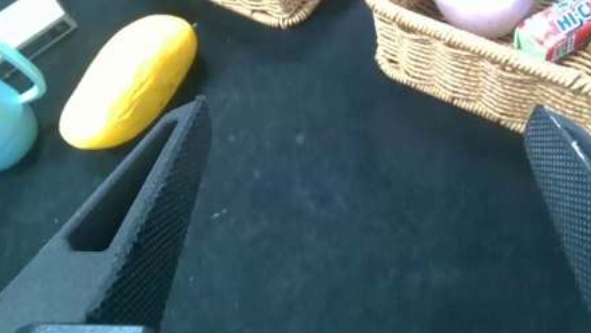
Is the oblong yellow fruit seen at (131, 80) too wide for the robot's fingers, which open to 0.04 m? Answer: yes
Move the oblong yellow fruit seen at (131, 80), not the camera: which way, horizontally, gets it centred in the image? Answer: right
